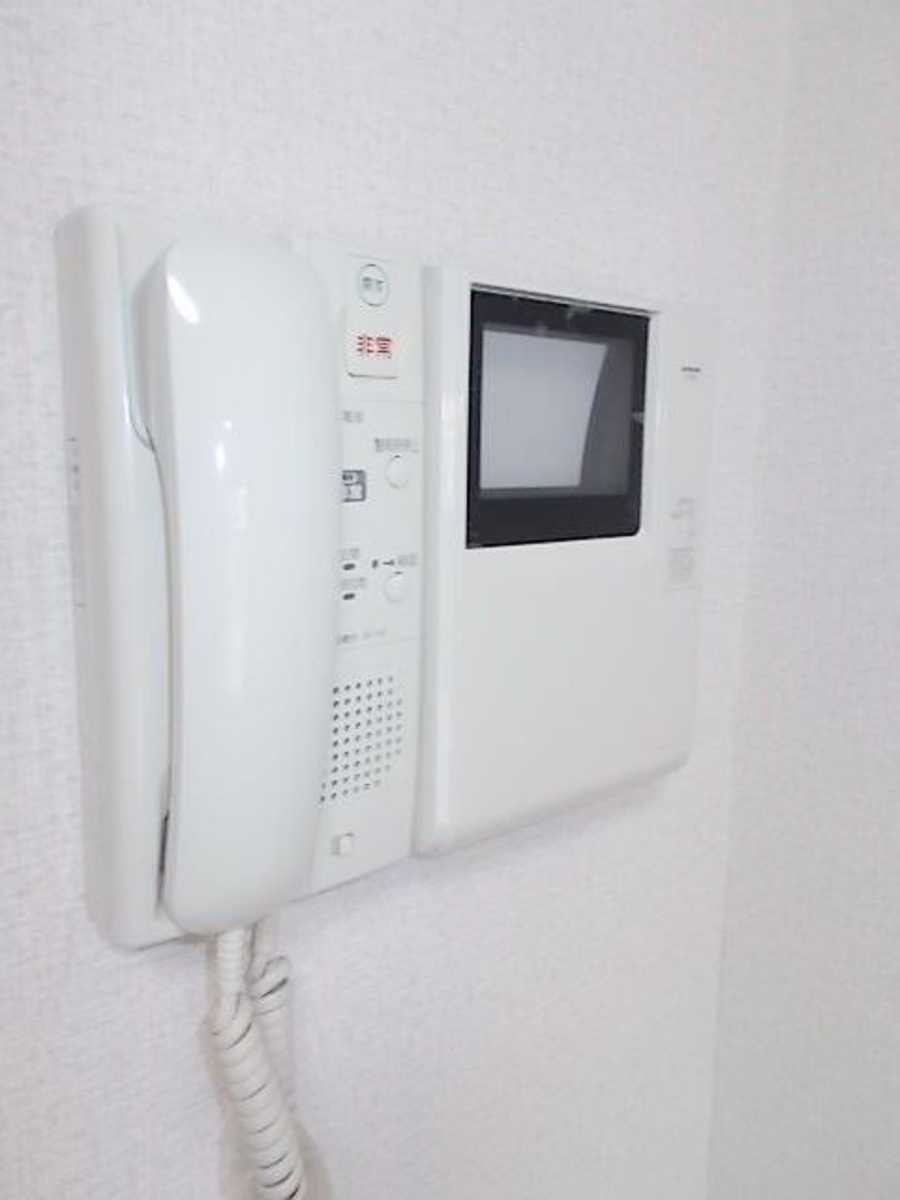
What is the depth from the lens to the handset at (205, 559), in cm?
30.5
